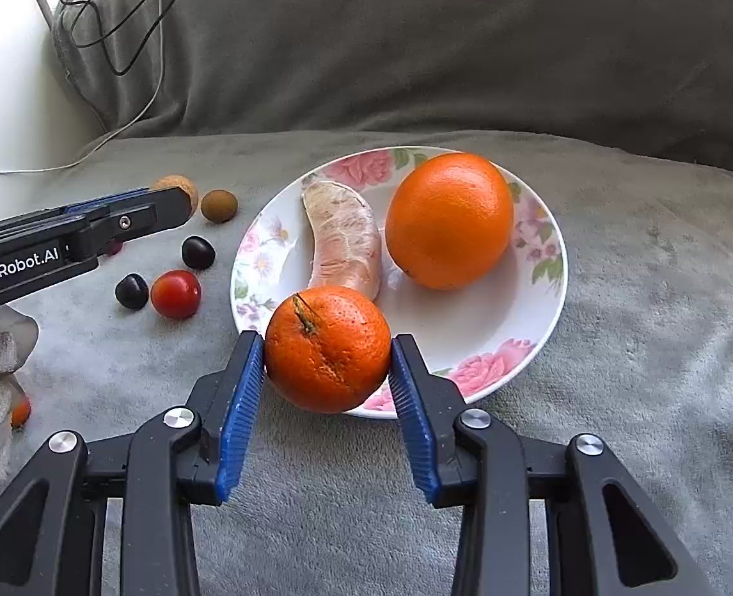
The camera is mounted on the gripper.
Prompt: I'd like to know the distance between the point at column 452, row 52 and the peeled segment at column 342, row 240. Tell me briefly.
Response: Looks like 19.0 cm.

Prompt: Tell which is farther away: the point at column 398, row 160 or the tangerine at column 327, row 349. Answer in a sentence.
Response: The more distant is the point at column 398, row 160.

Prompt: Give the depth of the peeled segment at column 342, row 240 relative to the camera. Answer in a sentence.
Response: The peeled segment at column 342, row 240 sits about 21.6 cm away.

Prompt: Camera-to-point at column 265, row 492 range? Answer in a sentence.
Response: It's roughly 16.5 cm from the lens.

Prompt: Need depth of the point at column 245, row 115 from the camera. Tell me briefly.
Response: Roughly 37.2 cm.

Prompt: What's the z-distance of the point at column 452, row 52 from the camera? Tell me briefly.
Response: 26.6 cm, roughly.

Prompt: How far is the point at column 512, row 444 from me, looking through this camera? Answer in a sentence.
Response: It's roughly 7.3 cm from the lens.

